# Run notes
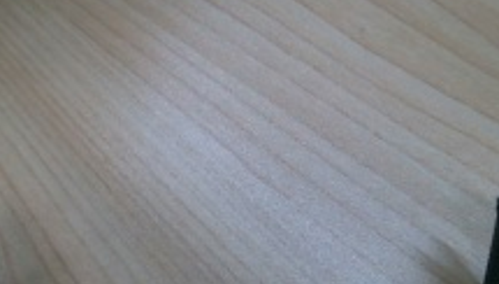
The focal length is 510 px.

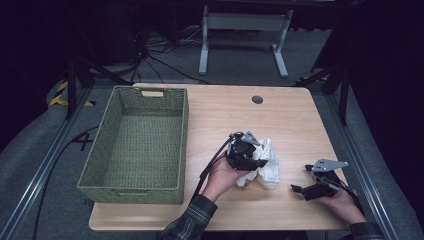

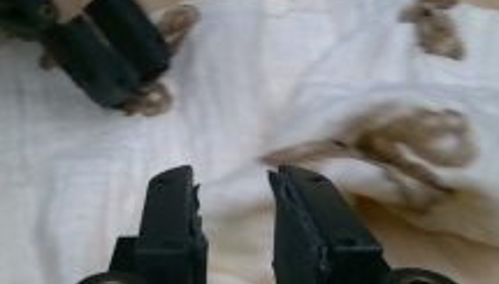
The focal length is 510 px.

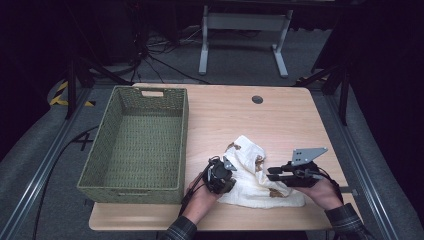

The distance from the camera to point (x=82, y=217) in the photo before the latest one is 18.3 centimeters.
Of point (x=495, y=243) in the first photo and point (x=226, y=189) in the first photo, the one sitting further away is point (x=226, y=189) in the first photo.
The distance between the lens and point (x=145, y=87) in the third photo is 21.5 centimeters.
